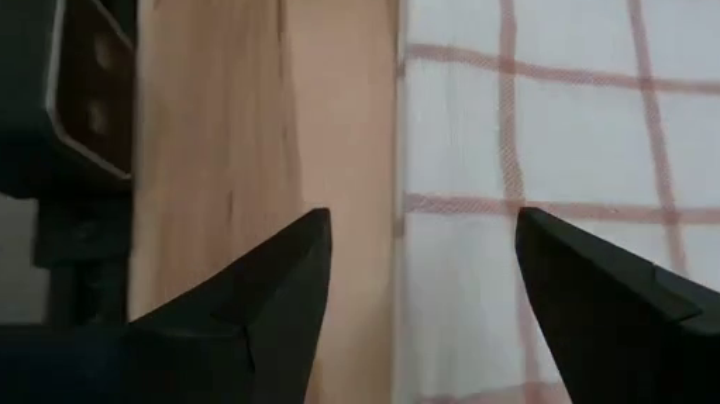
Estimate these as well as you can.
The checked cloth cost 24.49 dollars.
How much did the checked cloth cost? The checked cloth cost 24.49 dollars.
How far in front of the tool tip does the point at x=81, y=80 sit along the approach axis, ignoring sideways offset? 0.012 meters forward.
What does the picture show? Two dark gripper fingers are above a wooden surface partly covered by a white cloth with reddish checked lines, with a dark object at the left edge.
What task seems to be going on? Possibly handling a checked cloth
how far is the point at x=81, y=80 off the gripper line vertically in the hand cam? 0.033 meters up in the wrist view.
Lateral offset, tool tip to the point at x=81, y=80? Estimate: 0.084 meters to the left.
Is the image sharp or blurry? Blurry
